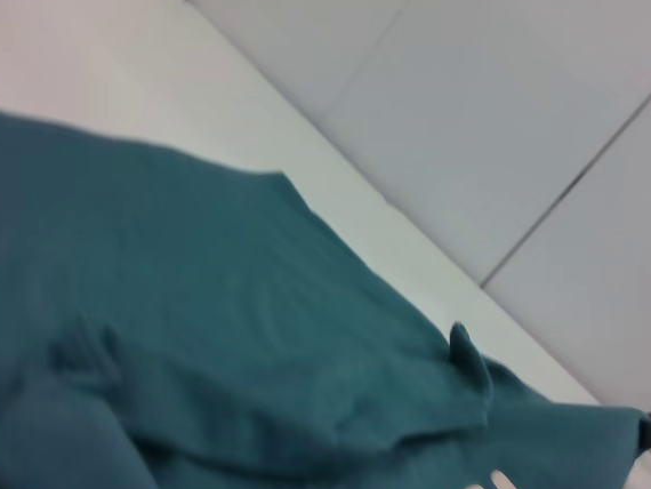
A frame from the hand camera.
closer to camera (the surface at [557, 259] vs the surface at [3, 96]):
The surface at [3, 96].
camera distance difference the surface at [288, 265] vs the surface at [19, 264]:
21.5 cm.
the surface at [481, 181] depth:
100.6 cm.
